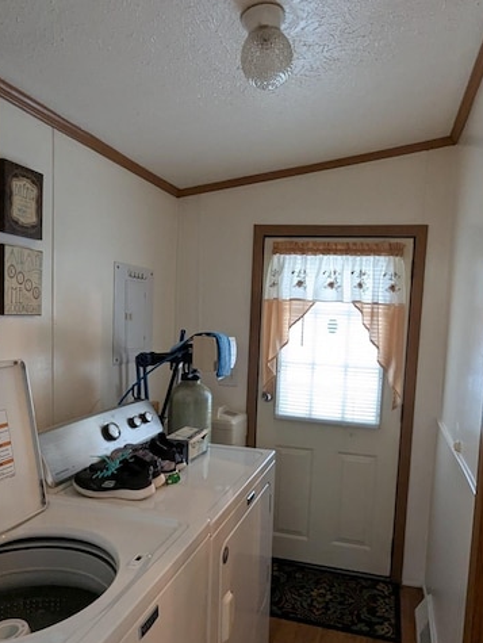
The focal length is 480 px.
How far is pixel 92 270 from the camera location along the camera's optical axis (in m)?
2.22

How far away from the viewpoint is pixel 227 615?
141 cm

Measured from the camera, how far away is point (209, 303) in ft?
9.72

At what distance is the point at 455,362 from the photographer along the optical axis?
211 centimetres

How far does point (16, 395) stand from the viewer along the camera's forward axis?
1.40 meters

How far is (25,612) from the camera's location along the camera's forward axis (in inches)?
45.5

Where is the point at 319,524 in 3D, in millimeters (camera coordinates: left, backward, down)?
(-475, -2789, 1227)

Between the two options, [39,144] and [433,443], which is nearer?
[39,144]

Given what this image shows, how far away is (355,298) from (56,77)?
5.67 feet

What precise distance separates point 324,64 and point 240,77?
29cm

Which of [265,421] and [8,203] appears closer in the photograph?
[8,203]

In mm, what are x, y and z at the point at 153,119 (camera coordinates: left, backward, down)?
(351, -2056, -808)

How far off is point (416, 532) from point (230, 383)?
137 centimetres

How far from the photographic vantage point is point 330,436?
9.13 ft

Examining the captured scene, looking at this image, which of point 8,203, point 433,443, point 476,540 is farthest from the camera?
point 433,443

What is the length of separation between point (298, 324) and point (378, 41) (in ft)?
4.94

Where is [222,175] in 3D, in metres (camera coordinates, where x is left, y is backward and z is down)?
(0.10, -2.82, -0.81)

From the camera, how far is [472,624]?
1.37m

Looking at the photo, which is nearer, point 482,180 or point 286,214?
point 482,180

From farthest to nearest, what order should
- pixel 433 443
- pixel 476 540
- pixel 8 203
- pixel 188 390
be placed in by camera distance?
pixel 433 443 → pixel 188 390 → pixel 8 203 → pixel 476 540

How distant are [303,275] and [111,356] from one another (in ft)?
3.79

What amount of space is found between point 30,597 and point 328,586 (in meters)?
1.92

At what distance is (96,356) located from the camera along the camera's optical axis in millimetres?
2241
